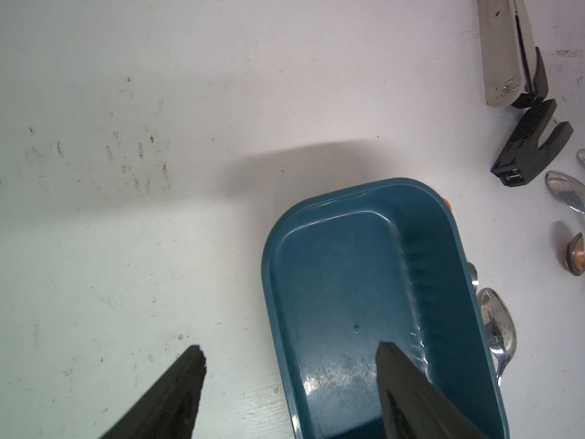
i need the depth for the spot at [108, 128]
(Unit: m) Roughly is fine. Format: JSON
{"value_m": 0.22}
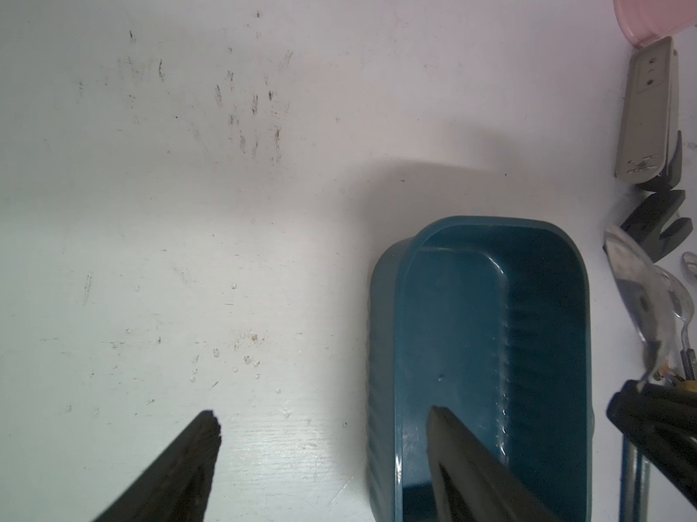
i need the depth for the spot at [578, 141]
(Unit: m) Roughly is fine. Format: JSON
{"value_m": 0.33}
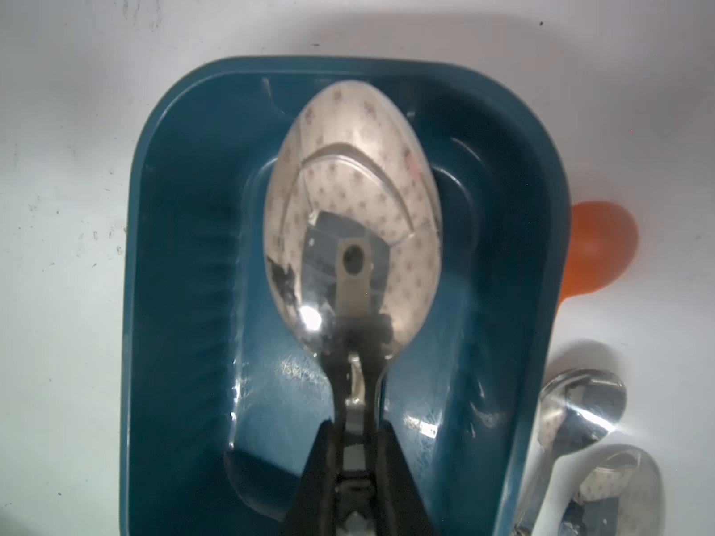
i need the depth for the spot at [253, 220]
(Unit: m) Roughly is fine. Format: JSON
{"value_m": 0.18}
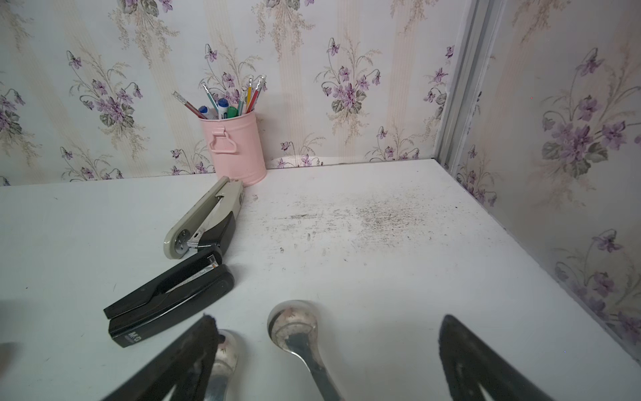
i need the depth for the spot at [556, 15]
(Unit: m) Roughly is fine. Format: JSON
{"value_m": 0.28}
